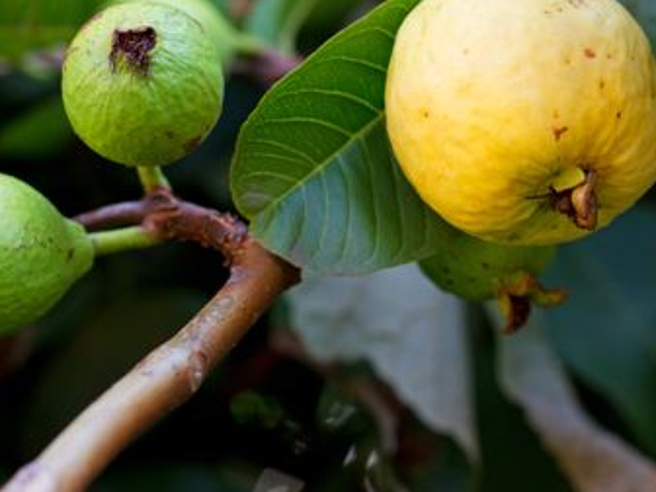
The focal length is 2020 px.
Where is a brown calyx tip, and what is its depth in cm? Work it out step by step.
Location: (526, 299)
Edge pixels: (500, 313), (565, 289)
Size in pixels = √((565 − 500)² + (313 − 289)²) = 69 px
Actual size ≈ 1.5 cm
Depth = focal length × actual size ÷ size in pixels = 2020 × 1.5 ÷ 69 = 43.9 cm
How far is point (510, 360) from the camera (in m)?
0.55
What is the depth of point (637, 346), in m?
0.61
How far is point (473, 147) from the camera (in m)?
0.38
